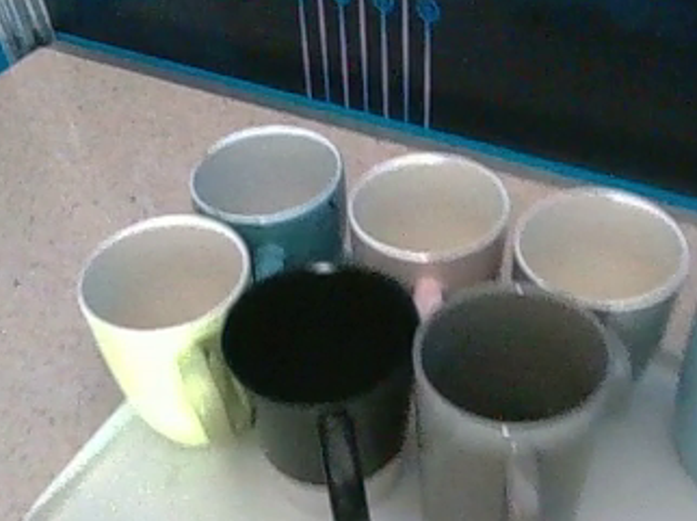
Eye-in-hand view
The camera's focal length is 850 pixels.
Does the gap between the lens and the surface at <620, 3> exceed 30 cm? Answer yes or no. Yes.
Estimate how far from the lens the surface at <403, 338> is. No need to be exact. 38 cm.
Can you tell how far the surface at <416, 109> is from the camera? No need to be exact. 69 cm.
Length of the straight line joining the surface at <416, 109> and the surface at <620, 3>? No need to be exact. 18 cm.
Report the point-to-point distance between the surface at <102, 429> and the surface at <579, 167>. No need to be exact. 39 cm.
which is nearer, the surface at <61, 42> or the surface at <589, 340> The surface at <589, 340>.
Find the real distance, not the image one, between the surface at <61, 42> and the surface at <403, 338>. No need to be exact. 62 cm.
